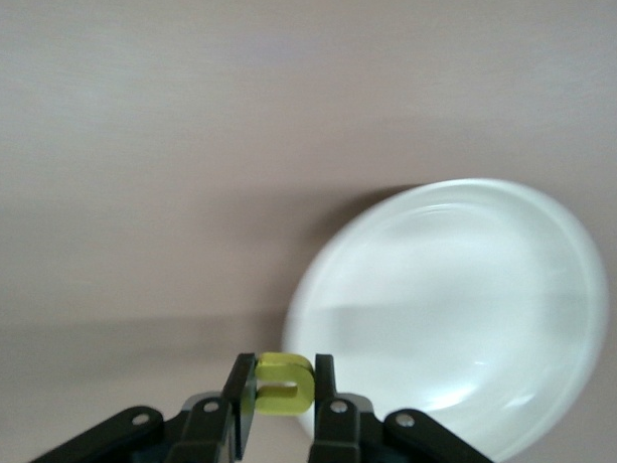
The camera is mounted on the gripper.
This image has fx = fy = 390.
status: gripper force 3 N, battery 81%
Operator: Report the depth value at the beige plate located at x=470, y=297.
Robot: 0.250 m
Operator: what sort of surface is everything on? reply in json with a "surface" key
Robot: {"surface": "plain, smooth, pale greyish-beige surface"}
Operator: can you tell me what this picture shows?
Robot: a black gripper is holding a small yellow piece with a slot in it, next to a shiny white round dish on a plain pale surface.
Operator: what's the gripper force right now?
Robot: it's 3 N
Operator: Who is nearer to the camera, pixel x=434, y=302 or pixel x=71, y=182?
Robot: Pixel x=71, y=182
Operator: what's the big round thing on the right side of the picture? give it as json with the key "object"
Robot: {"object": "white plate or shallow bowl"}
